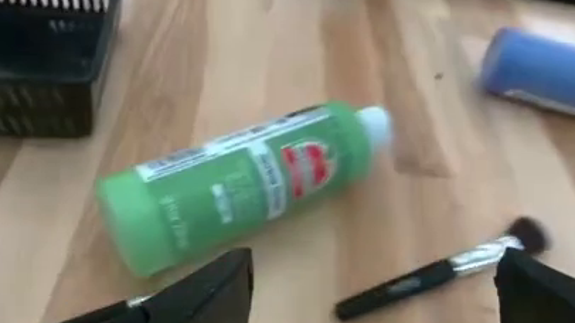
### How far do I need to slide sideways to line up with the green bottle at pixel (237, 184)? Give it in mm. A rough figure will do.
From here, 53 millimeters to the left.

